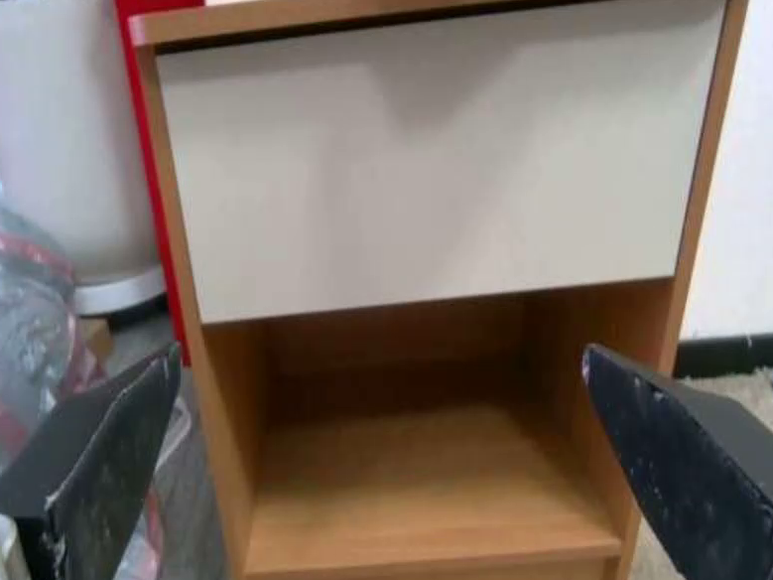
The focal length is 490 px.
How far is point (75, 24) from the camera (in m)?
0.812
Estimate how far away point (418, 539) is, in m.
0.493
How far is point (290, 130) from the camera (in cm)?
32.1
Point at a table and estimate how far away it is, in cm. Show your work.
Location: (436, 217)
Edge pixels: (185, 320), (689, 284)
Size in pixels = sqrt((689 - 185)^2 + (320 - 284)^2) = 505 px
Physical size: about 38.3 cm
Distance from the camera = focal length * physical size / size in pixels = 490 * 38.3 / 505 = 37.2 cm
